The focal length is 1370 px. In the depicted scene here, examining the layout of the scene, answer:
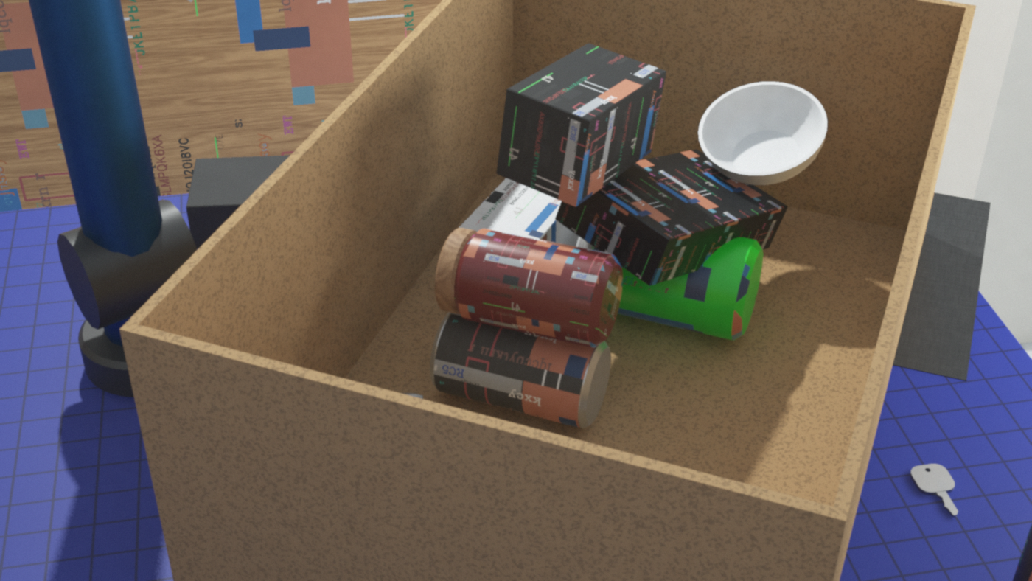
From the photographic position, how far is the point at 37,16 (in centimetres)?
88.5

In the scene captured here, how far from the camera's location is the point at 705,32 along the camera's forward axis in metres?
1.183

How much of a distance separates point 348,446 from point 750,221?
1.489 ft

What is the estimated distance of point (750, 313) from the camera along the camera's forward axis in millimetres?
1102

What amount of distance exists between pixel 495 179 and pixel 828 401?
403 mm

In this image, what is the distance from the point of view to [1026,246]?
7.343ft

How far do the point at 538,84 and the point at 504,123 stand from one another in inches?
1.47

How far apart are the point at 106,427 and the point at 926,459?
1.979 feet

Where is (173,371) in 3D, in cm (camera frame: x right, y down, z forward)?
(-19.0, 4.5, 75.9)

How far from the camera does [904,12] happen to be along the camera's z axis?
1.110 metres

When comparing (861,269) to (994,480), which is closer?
(994,480)

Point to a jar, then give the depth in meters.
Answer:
(529,285), 0.951 meters

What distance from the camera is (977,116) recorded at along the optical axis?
6.935 ft

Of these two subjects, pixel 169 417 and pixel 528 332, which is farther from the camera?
pixel 528 332

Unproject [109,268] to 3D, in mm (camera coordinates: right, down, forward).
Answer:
(-291, -16, 978)

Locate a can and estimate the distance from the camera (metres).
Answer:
(520, 371), 0.983 metres

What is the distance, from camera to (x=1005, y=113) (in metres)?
2.067

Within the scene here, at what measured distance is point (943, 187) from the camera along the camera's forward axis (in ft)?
7.376

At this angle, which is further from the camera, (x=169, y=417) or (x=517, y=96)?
(x=517, y=96)
